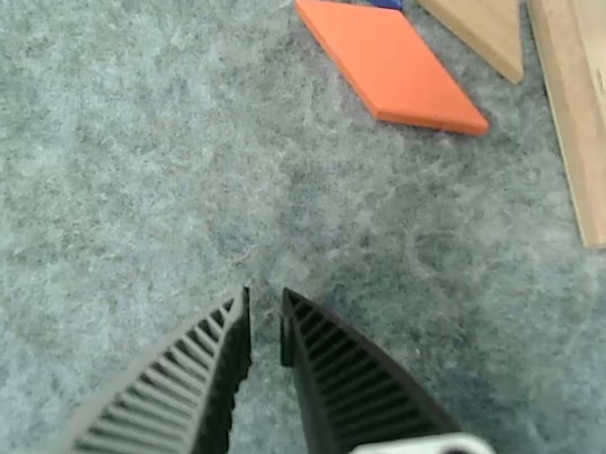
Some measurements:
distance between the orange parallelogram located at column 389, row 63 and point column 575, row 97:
2 inches
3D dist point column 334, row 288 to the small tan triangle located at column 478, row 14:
4 inches
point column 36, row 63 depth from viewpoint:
7 inches
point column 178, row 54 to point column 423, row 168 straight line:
3 inches
